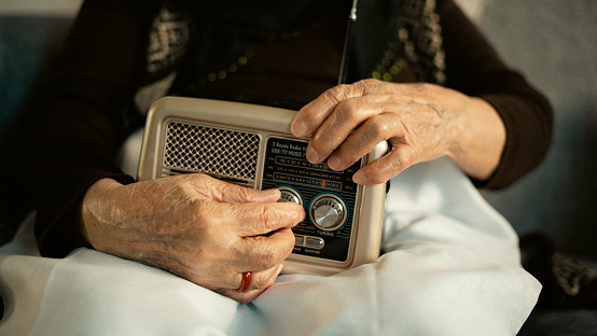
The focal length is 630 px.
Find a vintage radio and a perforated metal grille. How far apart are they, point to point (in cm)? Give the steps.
Vintage radio: pixel (265, 168), depth ≈ 48.2 cm
Perforated metal grille: pixel (211, 150), depth ≈ 47.9 cm
Difference across the image ≈ 4.3 cm
Depth difference = 48.2 - 47.9 = 0.3 cm
Total distance = sqrt(difference across the image^2 + depth difference^2) = sqrt(4.3^2 + 0.3^2) = 4.3 cm
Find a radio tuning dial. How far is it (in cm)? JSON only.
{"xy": [328, 212], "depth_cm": 47.9}
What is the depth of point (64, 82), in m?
0.638
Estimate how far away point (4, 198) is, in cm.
63.8
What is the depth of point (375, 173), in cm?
46.1
